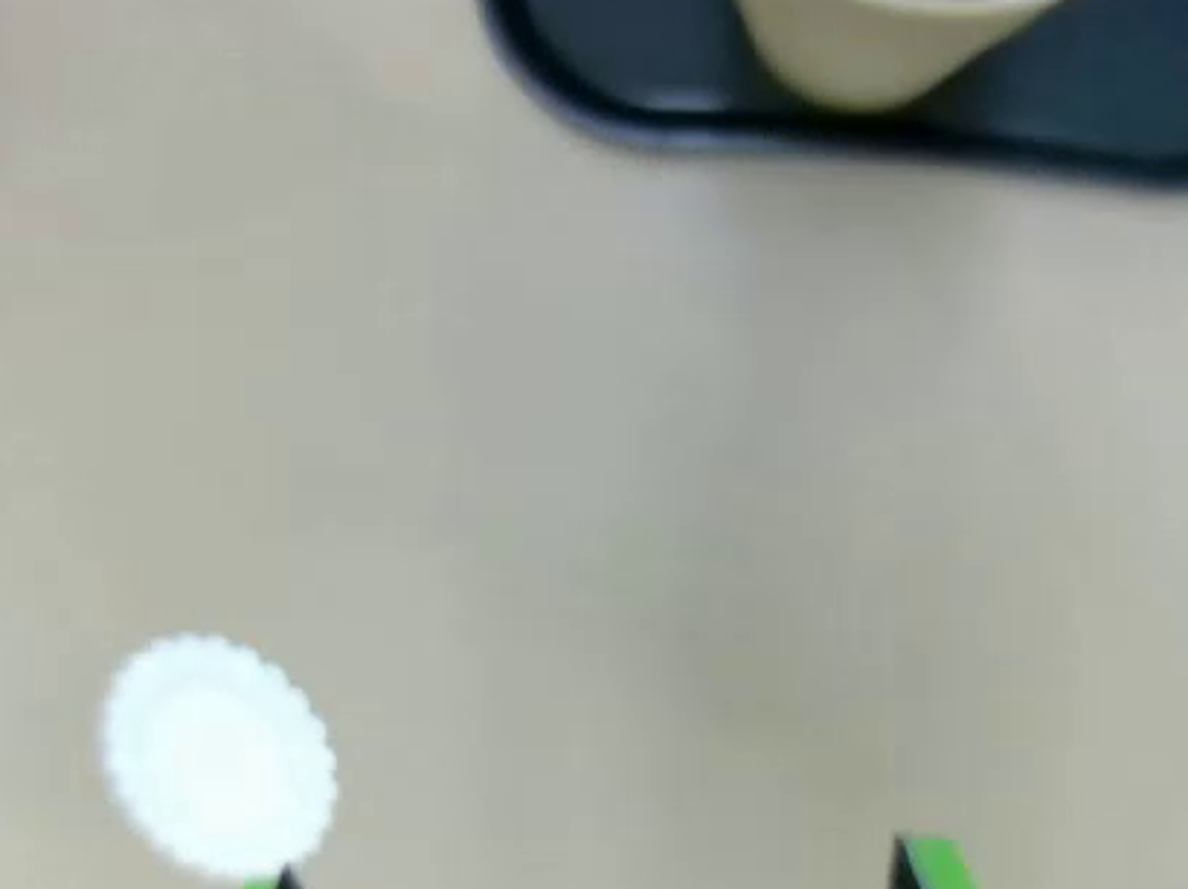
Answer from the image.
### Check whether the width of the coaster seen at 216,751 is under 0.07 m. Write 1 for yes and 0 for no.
0

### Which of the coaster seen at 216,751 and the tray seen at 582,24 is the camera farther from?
the coaster

